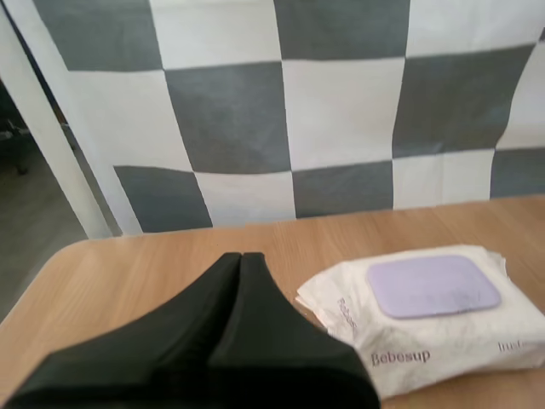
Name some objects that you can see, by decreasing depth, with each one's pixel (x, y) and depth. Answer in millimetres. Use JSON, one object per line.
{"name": "checkered cloth", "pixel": [217, 112], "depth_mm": 459}
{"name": "white wet wipes pack", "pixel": [372, 305], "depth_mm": 300}

